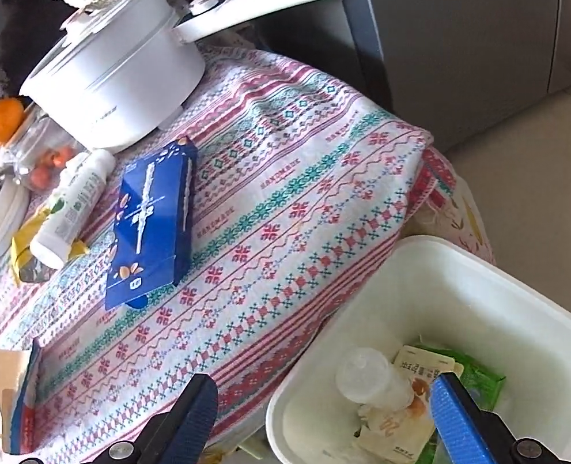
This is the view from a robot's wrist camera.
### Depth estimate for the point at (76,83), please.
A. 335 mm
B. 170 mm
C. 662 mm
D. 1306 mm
A.

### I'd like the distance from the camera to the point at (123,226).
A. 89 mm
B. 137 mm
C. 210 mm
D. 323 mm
D.

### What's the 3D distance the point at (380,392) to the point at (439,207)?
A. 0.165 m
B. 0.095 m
A.

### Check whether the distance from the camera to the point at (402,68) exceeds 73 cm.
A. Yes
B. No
B.

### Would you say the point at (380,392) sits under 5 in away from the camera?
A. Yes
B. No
B.

